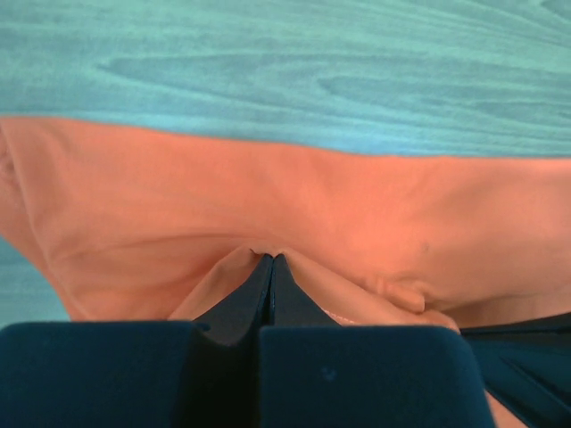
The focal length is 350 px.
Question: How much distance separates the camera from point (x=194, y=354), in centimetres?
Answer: Point (x=194, y=354) sits about 3.7cm away.

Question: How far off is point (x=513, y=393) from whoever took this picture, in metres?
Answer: 0.197m from the camera.

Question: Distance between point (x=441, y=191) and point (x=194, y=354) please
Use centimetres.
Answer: I get 23.3cm.

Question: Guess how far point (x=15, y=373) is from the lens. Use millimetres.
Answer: Maybe 31mm.

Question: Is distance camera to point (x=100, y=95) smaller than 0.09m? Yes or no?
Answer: no

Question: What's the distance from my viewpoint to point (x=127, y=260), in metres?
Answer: Close to 0.185m.

